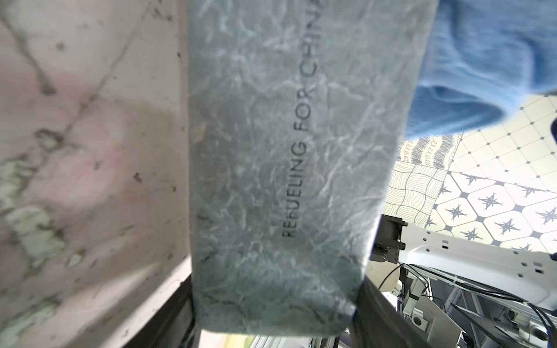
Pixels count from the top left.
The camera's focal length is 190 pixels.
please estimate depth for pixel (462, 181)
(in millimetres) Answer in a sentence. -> Pixel (462, 181) sits 601 mm from the camera.
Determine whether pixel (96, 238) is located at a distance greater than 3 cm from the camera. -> Yep
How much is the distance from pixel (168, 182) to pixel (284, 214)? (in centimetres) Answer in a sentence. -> The Euclidean distance from pixel (168, 182) to pixel (284, 214) measures 5.2 cm.
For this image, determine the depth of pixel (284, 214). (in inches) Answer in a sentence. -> The camera sees pixel (284, 214) at a depth of 2.9 in.
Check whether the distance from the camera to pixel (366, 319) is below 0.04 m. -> Nope
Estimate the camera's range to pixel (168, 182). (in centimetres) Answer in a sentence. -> In camera coordinates, pixel (168, 182) has a depth of 8.5 cm.
